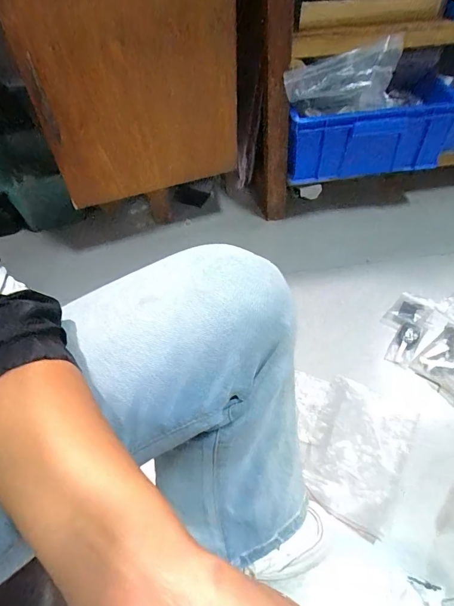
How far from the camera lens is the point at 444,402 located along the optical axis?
0.666 m

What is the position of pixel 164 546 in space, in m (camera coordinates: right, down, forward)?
(-0.025, 0.099, 0.159)

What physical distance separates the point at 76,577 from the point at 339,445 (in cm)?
53.2

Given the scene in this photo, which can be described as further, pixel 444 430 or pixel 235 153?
pixel 235 153

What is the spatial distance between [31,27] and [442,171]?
935 millimetres

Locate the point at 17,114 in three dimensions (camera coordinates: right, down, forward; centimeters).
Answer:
(-36.5, -32.7, 67.8)

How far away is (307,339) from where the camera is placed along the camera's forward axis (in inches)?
29.43

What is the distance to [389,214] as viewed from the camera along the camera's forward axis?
100.8 cm

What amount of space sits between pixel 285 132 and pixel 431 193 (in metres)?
0.480

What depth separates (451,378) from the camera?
0.687 m

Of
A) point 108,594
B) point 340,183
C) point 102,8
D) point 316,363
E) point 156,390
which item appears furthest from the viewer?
point 340,183

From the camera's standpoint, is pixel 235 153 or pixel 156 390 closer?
pixel 156 390

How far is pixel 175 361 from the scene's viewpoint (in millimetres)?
252

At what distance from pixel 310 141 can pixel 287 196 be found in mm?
215

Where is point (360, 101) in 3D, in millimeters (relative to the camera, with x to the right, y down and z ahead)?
(267, -403, 780)

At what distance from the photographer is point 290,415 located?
14.65 inches

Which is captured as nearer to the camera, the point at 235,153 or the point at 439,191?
the point at 235,153

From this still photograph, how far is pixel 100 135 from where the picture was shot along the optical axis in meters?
0.705

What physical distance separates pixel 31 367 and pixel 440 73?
99.6cm

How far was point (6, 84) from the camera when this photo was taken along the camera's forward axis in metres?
0.651

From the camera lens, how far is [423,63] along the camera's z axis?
0.788 m

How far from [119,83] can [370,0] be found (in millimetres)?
457

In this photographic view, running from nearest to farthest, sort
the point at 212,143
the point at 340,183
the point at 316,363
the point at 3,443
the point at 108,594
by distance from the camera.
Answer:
the point at 108,594 < the point at 3,443 < the point at 316,363 < the point at 212,143 < the point at 340,183
